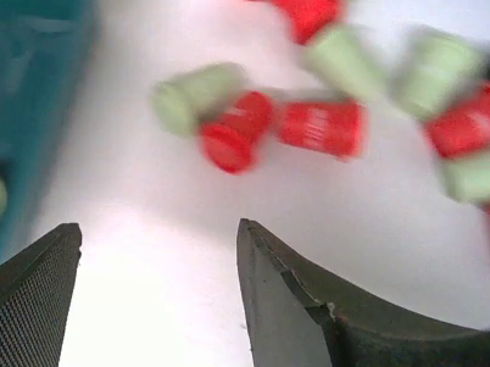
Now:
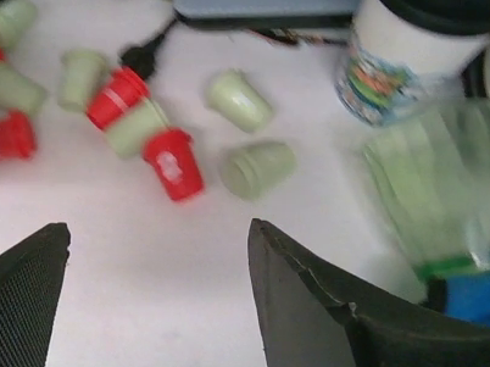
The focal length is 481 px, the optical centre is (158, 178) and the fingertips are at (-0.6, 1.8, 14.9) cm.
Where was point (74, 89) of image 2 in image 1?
[427, 91]
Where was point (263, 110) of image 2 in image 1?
out of view
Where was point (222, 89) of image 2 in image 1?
out of view
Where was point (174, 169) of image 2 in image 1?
out of view
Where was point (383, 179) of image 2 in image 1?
out of view
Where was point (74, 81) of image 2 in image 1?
[430, 79]
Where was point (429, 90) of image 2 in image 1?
out of view
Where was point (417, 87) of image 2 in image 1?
out of view
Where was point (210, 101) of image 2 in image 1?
out of view
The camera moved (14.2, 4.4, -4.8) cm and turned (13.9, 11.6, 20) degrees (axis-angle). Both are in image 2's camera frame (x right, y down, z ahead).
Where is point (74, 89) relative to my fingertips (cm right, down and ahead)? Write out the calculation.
In image 1: (427, 91)
Lens distortion: small
Without the rotation = (427, 91) rotated by (-13.9, -11.6, -20) degrees = (285, 147)
Parallax in x = 285 - 74 = 211 px
Pixels from centre = 285 - 158 = 127 px
Depth = (focal length * move right - pixels from centre * move ahead) / parallax = (481 * 14.2 - 127 * (-4.8)) / 211 = (6830.2 - (-609.6)) / 211 = 7439.8 / 211 = 35.3 cm
Right of the camera = (x - centre x) * depth / focal length = (74 - 158) * 35.3 / 481 = -6.2 cm
Down from the camera = (y - centre y) * depth / focal length = (89 - 178) * 35.3 / 481 = -6.5 cm
From the fingertips = (right, down, depth) - fingertips = (-6.2, -6.5, 35.3) - (-0.6, 1.8, 14.9) = (-5.6, -8.3, 20.4) cm
Is that point where the fingertips would close? no
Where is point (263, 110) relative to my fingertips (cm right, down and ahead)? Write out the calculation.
In image 1: out of view, so can't triangulate
Estimated depth ~ 33.9 cm
Right of the camera = (x - centre x) * depth / focal length = (263 - 158) * 33.9 / 481 = 7.4 cm
Down from the camera = (y - centre y) * depth / focal length = (110 - 178) * 33.9 / 481 = -4.8 cm
From the fingertips = (right, down, depth) - fingertips = (7.4, -4.8, 33.9) - (-0.6, 1.8, 14.9) = (8.0, -6.6, 19.0) cm
Is that point where the fingertips would close? no
